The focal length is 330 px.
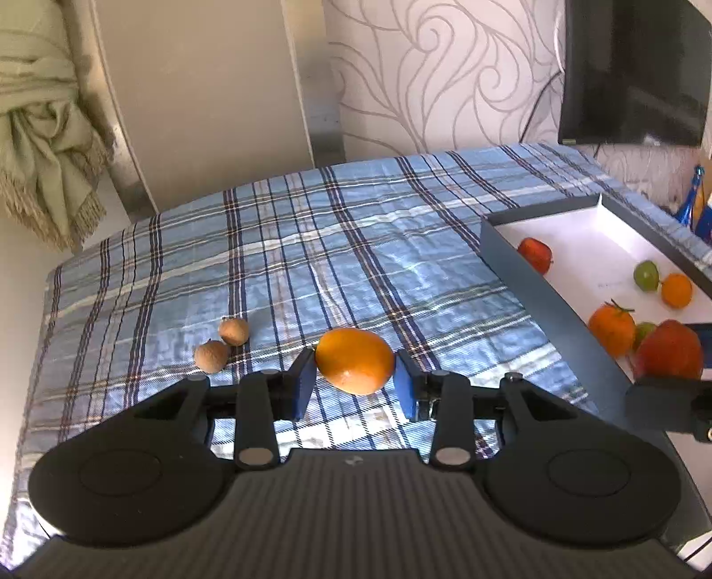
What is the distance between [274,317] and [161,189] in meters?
0.37

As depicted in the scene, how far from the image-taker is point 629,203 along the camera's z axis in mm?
342

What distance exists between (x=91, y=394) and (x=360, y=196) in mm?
370

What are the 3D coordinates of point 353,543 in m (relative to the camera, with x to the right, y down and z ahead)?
(0.000, 0.040, 0.039)

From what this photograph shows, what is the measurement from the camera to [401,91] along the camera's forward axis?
0.52m

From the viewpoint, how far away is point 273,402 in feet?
0.32

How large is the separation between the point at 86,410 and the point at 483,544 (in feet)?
1.04

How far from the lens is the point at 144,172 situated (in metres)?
0.45

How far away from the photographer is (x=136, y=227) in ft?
1.20

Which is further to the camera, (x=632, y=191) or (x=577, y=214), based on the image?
(x=632, y=191)

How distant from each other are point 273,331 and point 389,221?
0.582ft

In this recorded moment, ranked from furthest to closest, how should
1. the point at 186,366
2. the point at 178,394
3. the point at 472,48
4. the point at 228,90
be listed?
the point at 472,48 → the point at 228,90 → the point at 186,366 → the point at 178,394

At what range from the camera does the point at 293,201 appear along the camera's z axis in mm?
391

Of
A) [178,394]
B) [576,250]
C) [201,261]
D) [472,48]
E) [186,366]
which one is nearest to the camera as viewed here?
[178,394]

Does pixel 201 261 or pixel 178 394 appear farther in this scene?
pixel 201 261

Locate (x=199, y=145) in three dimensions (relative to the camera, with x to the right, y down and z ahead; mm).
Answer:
(-243, -210, 450)

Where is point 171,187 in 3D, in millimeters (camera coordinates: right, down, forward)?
(-305, -152, 476)

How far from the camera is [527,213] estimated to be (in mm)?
285

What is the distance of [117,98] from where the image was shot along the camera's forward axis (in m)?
0.35

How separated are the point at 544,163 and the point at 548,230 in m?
0.22

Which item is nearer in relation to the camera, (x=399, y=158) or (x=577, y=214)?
(x=577, y=214)

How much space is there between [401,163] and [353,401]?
33.8cm

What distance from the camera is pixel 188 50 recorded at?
0.35 m
